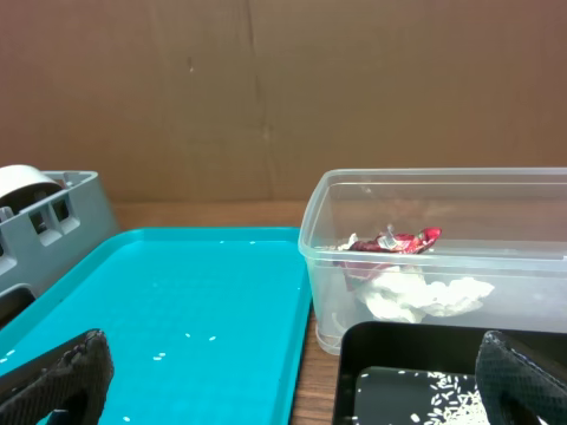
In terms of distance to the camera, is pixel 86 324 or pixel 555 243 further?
pixel 555 243

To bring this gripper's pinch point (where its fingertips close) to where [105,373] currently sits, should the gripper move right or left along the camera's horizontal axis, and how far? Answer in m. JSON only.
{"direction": "left", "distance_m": 0.046}

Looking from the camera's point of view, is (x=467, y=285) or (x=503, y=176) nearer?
(x=467, y=285)

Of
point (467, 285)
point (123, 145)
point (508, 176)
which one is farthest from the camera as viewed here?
point (123, 145)

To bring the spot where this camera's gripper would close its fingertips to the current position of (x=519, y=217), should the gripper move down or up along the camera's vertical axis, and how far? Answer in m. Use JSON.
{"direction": "up", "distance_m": 0.028}

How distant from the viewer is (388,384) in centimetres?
29.9

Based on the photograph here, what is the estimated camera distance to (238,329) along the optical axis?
1.223 ft

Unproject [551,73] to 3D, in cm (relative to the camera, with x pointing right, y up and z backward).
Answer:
(35.5, 18.4, -49.5)

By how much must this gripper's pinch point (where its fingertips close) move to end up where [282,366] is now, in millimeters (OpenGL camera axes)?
(-2, -96, -230)

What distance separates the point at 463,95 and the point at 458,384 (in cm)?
39.8

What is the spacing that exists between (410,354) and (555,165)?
422mm

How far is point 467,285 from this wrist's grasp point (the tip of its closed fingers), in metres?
0.240

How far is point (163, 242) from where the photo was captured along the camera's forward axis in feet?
1.808

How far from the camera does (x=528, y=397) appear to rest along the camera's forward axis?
0.074m

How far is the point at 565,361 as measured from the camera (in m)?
0.280

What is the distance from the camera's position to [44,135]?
0.701 meters

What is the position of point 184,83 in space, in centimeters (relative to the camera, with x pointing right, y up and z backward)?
(-15.4, 20.2, -60.0)

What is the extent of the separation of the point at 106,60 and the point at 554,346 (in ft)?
2.219

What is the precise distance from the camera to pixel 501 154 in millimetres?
555

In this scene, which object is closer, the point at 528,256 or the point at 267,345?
the point at 267,345

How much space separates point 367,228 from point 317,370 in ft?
0.650

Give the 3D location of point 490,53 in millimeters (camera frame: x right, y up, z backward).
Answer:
(276, 211, -499)

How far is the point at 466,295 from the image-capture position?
295 mm

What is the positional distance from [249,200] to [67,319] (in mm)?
340

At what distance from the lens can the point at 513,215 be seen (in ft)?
1.418

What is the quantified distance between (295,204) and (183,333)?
0.323 metres

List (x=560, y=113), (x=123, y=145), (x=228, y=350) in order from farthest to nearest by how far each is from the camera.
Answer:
(x=123, y=145), (x=560, y=113), (x=228, y=350)
